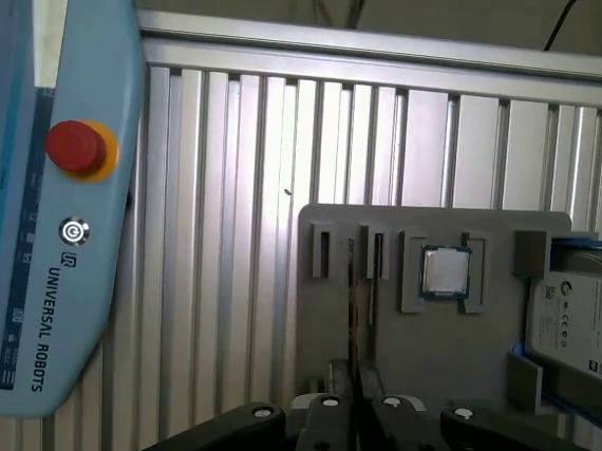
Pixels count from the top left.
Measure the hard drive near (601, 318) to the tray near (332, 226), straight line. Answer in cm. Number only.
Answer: 16.9
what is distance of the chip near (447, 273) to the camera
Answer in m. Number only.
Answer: 0.294
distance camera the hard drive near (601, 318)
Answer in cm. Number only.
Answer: 24.0
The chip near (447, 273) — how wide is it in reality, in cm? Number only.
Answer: 3.3
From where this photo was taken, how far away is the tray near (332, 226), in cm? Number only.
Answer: 27.4
